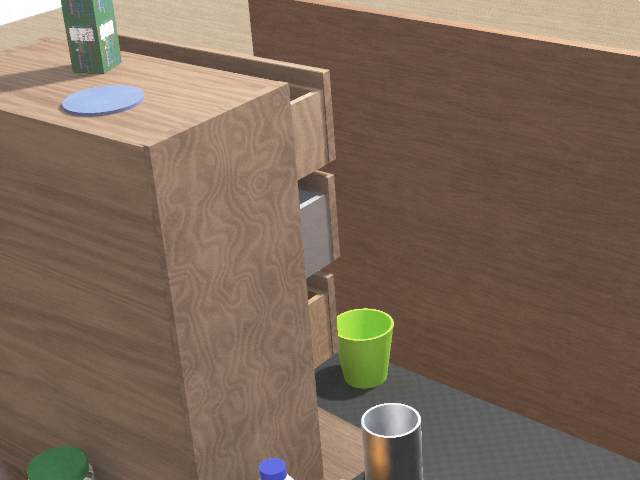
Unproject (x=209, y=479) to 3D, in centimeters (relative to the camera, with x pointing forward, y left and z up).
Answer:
(130.5, 12.3, -26.7)

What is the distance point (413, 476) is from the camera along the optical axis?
140.9 centimetres

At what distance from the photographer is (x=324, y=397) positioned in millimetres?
1649

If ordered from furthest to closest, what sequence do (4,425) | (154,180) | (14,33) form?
1. (14,33)
2. (4,425)
3. (154,180)

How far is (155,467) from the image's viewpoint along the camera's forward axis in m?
1.33

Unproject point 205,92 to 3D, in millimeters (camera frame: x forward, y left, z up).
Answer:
(1249, 122, 157)

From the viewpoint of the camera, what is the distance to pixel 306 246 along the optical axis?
4.540 ft

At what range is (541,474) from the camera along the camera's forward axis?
1460mm

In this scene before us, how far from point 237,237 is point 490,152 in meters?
0.59

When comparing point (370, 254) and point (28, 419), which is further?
point (370, 254)

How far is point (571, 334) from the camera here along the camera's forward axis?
1739 mm

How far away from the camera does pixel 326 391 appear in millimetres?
1662

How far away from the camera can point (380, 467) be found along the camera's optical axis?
4.586ft

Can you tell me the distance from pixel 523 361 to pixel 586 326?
0.483ft

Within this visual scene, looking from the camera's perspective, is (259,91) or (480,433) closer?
(259,91)

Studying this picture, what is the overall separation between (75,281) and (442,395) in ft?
1.92

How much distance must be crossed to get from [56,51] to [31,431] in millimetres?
480

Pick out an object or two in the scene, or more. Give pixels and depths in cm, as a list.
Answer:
- mug (392, 450): 138.2 cm
